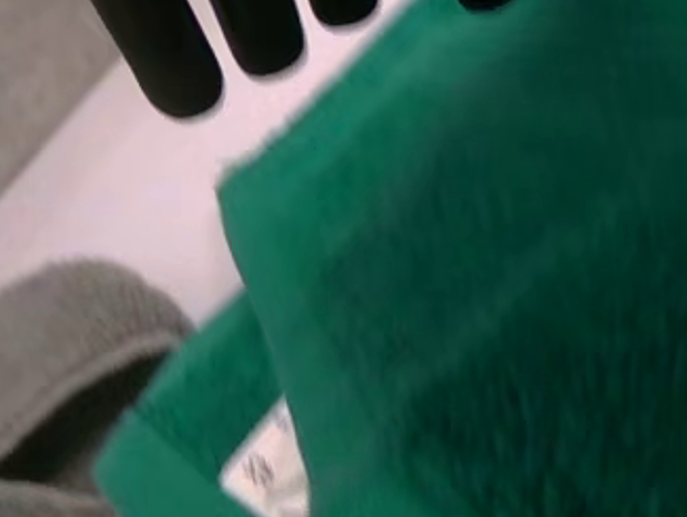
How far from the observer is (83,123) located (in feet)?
1.820

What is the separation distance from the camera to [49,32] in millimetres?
588

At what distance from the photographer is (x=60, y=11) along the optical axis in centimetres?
58.8

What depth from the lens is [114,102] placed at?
52.9 cm
